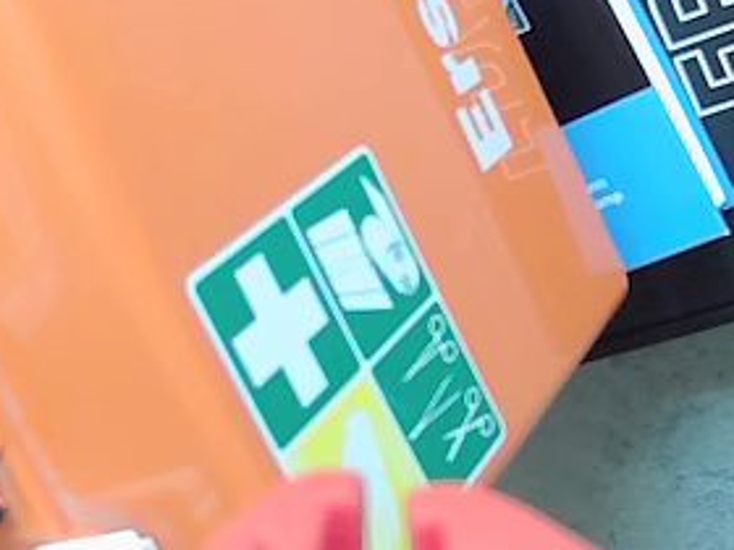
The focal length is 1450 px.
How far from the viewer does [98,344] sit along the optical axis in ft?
0.500

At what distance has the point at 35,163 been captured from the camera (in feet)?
0.475

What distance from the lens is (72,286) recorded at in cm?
15.0

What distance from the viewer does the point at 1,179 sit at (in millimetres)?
145

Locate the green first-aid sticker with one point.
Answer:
(363, 336)

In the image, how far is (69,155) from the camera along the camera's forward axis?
0.478 ft
